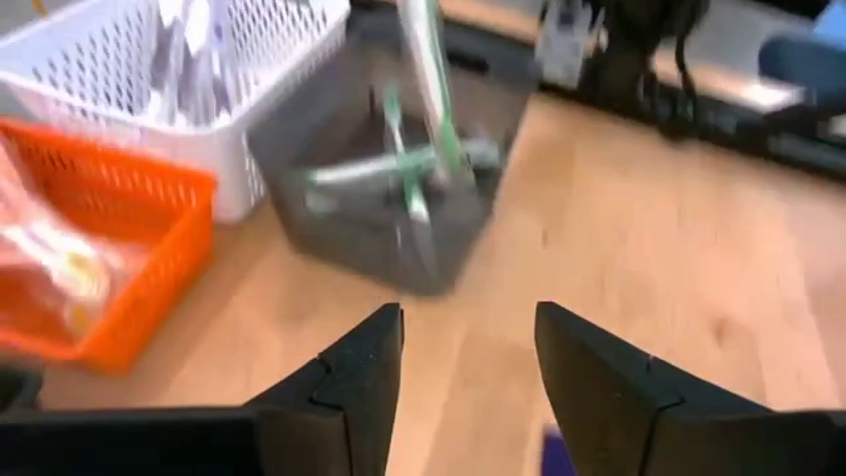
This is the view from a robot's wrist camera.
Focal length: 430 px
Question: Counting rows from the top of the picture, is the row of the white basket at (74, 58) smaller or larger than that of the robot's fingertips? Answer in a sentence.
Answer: The row number is smaller for the white basket at (74, 58).

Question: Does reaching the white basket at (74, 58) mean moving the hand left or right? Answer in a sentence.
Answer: It's left for the white basket at (74, 58).

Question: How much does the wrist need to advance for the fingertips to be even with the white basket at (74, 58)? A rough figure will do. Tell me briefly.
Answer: 8 inches.

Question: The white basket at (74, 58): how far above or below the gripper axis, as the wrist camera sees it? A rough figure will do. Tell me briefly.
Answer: 3 inches up relative to the gripper axis.

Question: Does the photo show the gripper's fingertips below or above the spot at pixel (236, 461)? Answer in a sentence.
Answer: The gripper's fingertips appear above the spot at pixel (236, 461) in the photo.

